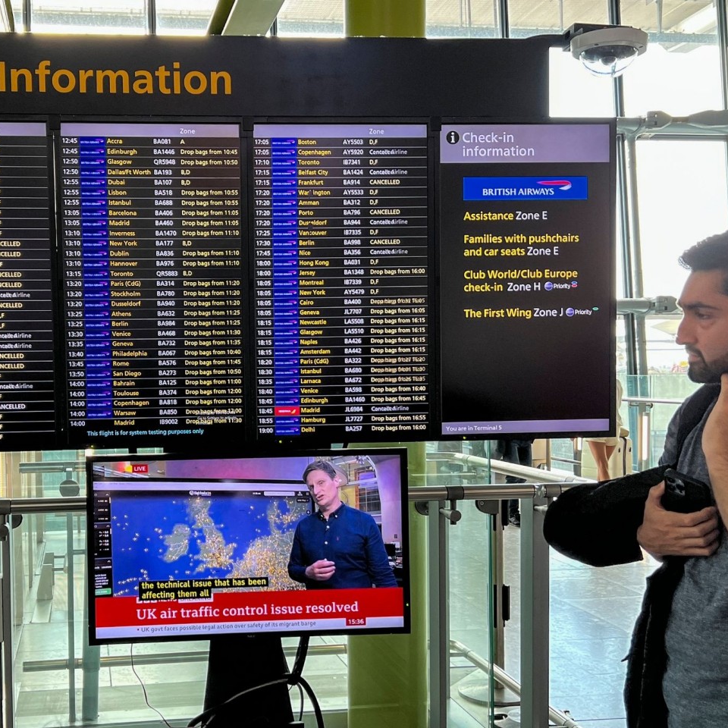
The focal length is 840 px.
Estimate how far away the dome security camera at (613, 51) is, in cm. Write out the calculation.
Endpoints: (569, 49), (647, 49)
Physical size ≈ 21.3 cm
Apparent size = 647 − 569 = 78 px
Distance from the camera = focal length × physical size / apparent size = 840 × 21.3 / 78 = 229.4 cm
